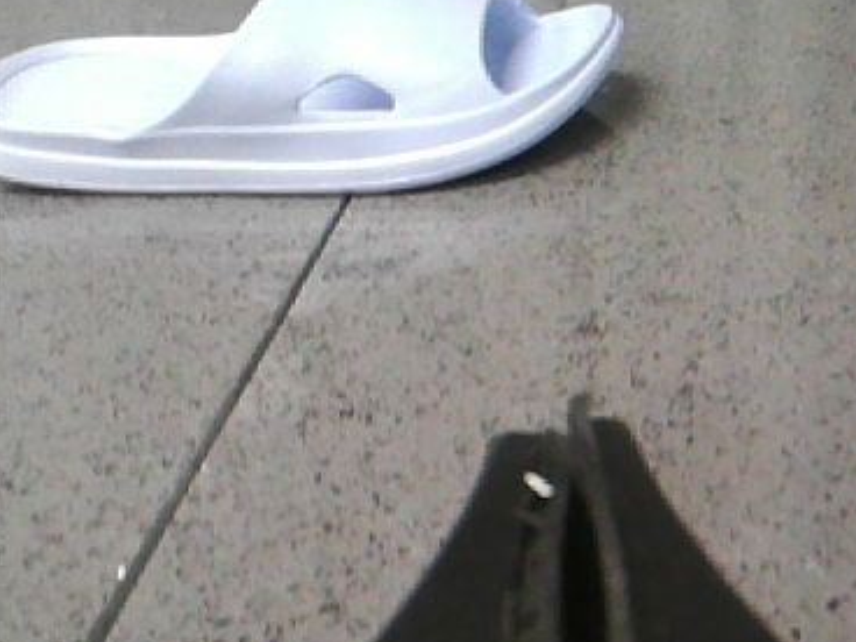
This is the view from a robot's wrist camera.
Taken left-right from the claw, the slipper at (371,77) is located 6.0cm left.
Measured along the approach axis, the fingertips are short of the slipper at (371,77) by 26.3cm.
